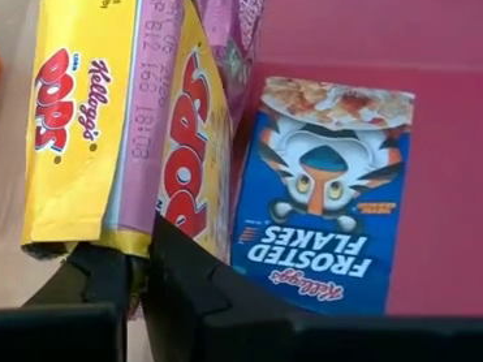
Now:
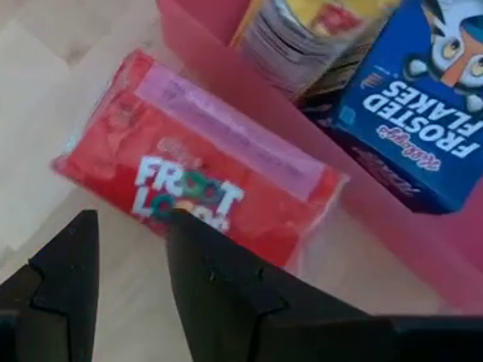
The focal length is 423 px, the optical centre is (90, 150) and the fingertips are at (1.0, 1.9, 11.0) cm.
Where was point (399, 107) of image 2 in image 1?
[282, 249]
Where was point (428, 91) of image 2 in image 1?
[302, 226]
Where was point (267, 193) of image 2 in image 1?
out of view
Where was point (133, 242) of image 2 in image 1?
out of view
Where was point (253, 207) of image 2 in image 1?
out of view
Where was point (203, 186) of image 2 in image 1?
out of view
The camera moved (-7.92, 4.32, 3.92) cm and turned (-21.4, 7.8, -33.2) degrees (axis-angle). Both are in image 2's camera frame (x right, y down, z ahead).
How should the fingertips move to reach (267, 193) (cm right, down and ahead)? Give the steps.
Match in image 1: out of view, so can't triangulate
Estimated depth ≈ 11.0 cm
Right of the camera = (x - centre x) × depth / focal length = (267 - 90) × 11.0 / 423 = 4.6 cm
Down from the camera = (y - centre y) × depth / focal length = (193 - 150) × 11.0 / 423 = 1.1 cm
Offset = (right, down, depth) - fingertips = (4.6, 1.1, 11.0) - (1.0, 1.9, 11.0) = (3.6, -0.8, 0.0) cm
If I closed now, would that point be between the fingertips? maybe
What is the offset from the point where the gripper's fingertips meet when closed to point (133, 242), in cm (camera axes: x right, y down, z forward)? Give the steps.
Match in image 1: out of view, so can't triangulate
Estimated depth ≈ 23.0 cm
Right of the camera = (x - centre x) × depth / focal length = (133 - 90) × 23.0 / 423 = 2.3 cm
Down from the camera = (y - centre y) × depth / focal length = (242 - 150) × 23.0 / 423 = 5.0 cm
Offset = (right, down, depth) - fingertips = (2.3, 5.0, 23.0) - (1.0, 1.9, 11.0) = (1.3, 3.1, 12.0) cm
If I closed now, would that point be between the fingertips? no
